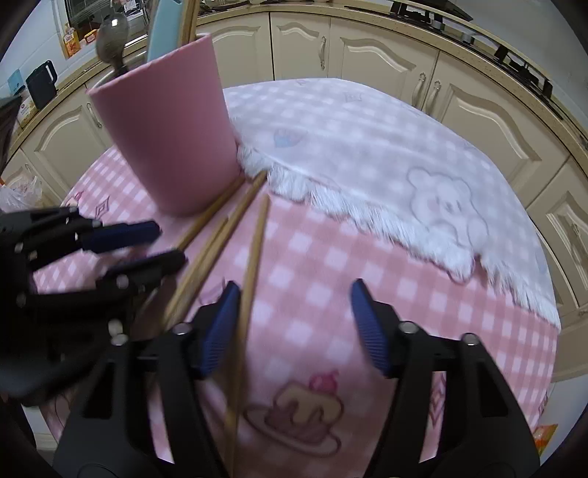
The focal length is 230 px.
Relative to the camera, the spot at pixel 245,102 sits at a depth of 231 millimeters.
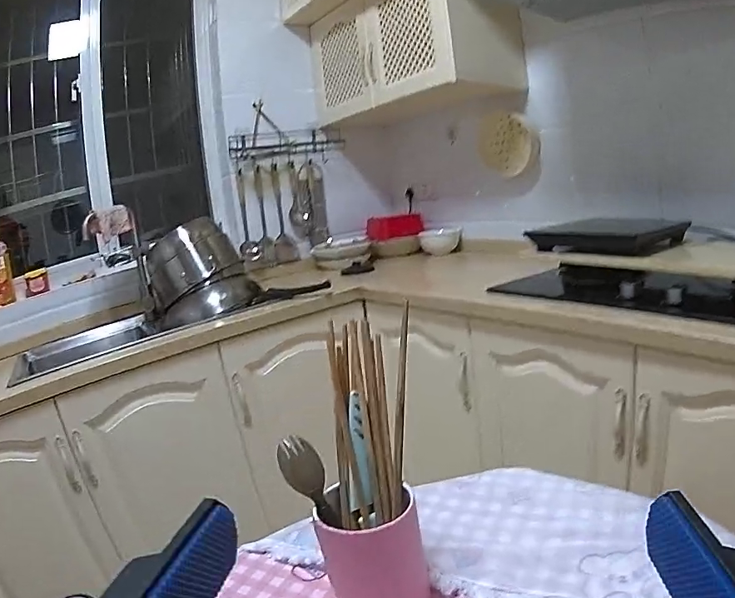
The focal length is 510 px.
Relative to the camera, the spot at pixel 328,509 sits at a depth of 384 millimeters.
